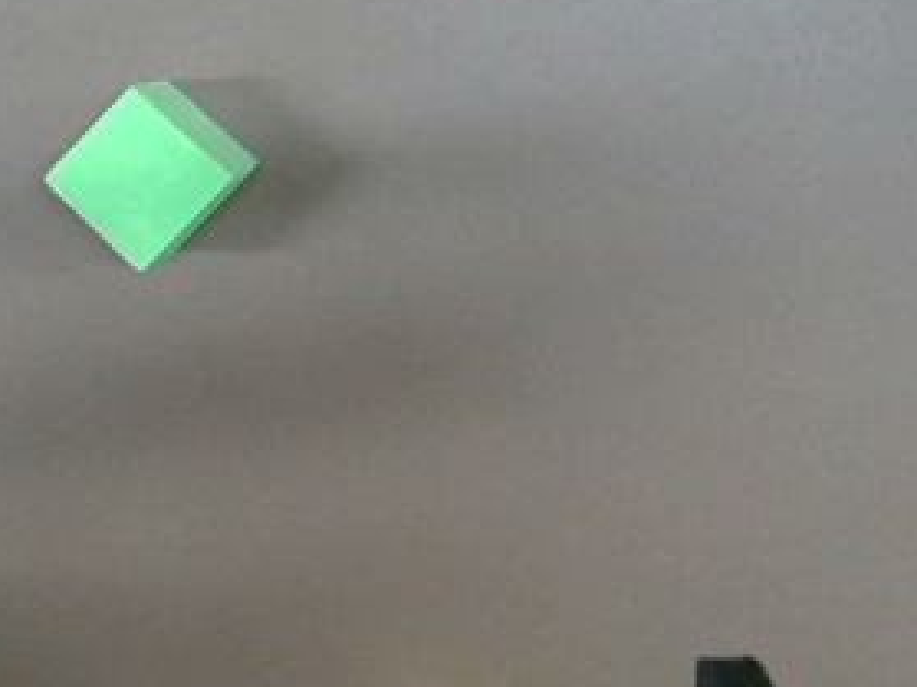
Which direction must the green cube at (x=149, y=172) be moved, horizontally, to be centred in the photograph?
right
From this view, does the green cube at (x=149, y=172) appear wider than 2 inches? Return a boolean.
True
